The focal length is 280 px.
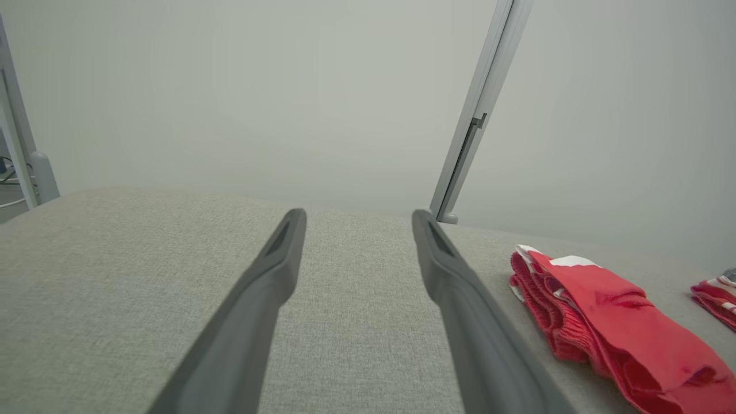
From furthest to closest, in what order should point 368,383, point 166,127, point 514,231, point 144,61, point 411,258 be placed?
point 514,231
point 166,127
point 144,61
point 411,258
point 368,383

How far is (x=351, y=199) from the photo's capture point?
0.720 meters

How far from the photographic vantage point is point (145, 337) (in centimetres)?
19.4

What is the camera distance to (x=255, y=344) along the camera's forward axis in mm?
62

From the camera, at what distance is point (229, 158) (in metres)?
0.663

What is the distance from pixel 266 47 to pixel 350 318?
553 mm

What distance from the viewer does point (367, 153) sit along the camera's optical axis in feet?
2.191

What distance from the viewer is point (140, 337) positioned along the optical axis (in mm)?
194

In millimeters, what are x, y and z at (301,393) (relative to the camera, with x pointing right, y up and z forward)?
(-43, -127, 180)

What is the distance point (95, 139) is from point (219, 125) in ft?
0.991

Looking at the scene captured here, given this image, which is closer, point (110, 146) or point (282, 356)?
point (282, 356)

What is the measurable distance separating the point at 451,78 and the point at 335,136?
28.0 centimetres

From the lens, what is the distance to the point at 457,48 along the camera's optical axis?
574 mm

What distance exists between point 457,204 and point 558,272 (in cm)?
49.8

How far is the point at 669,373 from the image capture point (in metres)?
0.186

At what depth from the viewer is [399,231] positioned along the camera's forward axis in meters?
0.391

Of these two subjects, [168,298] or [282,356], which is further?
[168,298]

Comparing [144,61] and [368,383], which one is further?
[144,61]

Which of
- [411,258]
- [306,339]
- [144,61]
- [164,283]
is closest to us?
[306,339]

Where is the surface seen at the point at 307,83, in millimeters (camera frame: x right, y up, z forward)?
(-126, 244, 595)

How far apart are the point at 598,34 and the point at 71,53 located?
1095 millimetres

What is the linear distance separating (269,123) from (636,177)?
3.076ft

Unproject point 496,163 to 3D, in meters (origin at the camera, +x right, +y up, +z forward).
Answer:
(0.318, 0.086, 0.695)
